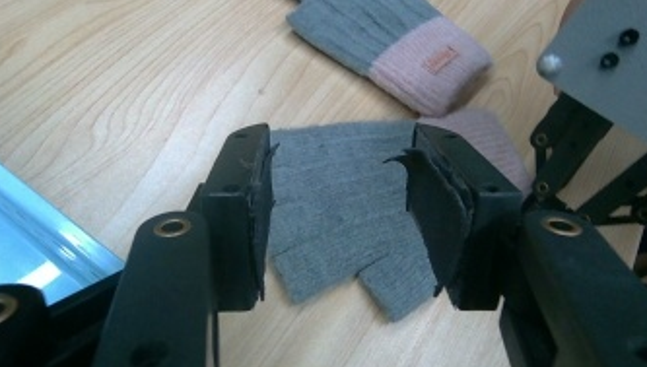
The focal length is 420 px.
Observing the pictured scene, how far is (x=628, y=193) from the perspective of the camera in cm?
17.5

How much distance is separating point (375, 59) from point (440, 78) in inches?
1.74

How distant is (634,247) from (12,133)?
0.353 meters

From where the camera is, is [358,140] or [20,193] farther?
[358,140]

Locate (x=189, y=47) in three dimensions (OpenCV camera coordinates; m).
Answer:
(-0.082, -0.083, 0.252)

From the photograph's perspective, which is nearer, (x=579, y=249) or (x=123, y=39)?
(x=579, y=249)

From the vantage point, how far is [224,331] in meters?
0.188

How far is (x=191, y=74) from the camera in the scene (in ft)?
0.798

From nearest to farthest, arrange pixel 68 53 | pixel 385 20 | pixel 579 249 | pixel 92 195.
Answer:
pixel 579 249, pixel 92 195, pixel 68 53, pixel 385 20

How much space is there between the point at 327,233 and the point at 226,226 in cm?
13.4

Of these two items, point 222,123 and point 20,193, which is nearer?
point 20,193

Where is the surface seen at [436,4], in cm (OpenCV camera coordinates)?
(8.6, -13.6, 31.8)

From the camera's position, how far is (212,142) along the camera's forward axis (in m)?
0.227

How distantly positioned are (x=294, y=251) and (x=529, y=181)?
0.152 metres

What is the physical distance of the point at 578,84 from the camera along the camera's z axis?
0.148 meters

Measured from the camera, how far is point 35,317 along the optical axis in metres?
0.057

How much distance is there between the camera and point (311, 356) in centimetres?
19.2

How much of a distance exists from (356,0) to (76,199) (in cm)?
21.4

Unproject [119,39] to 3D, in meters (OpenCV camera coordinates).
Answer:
(-0.122, -0.086, 0.244)

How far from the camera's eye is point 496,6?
1.093 feet

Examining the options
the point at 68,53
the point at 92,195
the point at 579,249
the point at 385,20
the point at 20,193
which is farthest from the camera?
the point at 385,20

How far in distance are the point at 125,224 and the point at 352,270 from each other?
11.1cm

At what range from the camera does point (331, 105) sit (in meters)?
0.254
